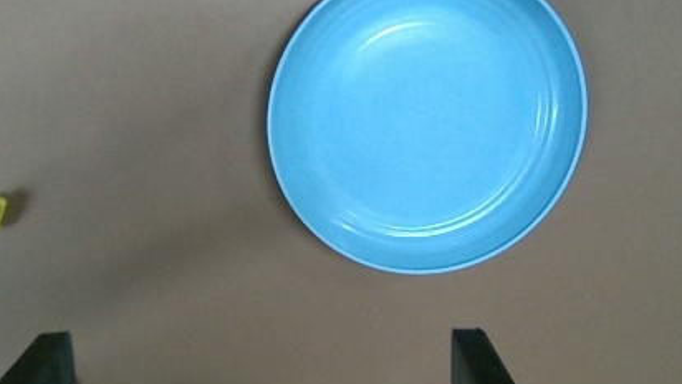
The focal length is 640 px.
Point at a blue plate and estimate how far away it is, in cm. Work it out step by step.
Pixel: (426, 120)
Opposite edges: (268, 115), (586, 115)
Size in the image = 586 - 268 = 318 px
Real size ≈ 19.7 cm
Depth = focal length · real size / size in the image = 640 · 19.7 / 318 = 39.6 cm
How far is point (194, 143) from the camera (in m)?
0.405
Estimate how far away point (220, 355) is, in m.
0.436
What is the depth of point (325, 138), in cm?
40.7
